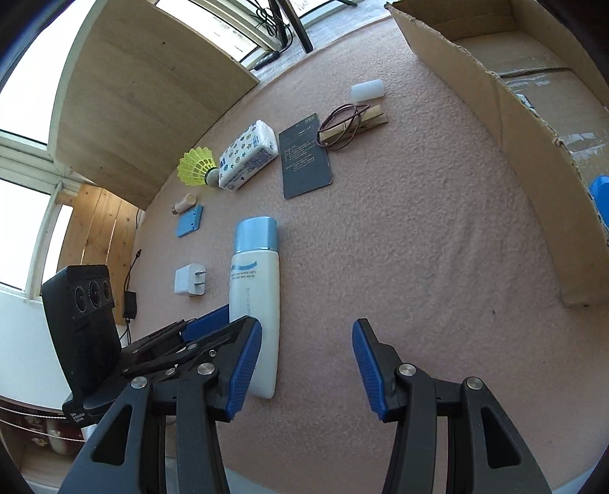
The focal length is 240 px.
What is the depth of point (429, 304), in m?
0.117
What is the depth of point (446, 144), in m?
0.123
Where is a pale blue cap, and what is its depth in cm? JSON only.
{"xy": [254, 234], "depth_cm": 18.0}
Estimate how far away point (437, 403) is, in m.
0.061
